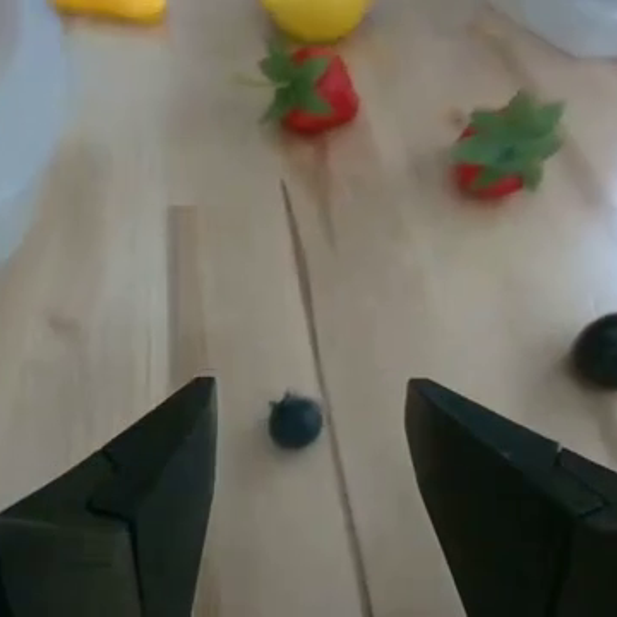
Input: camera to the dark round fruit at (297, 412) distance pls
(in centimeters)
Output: Somewhere near 15.0 cm.
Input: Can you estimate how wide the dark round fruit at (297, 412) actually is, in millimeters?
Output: 14 mm, roughly.
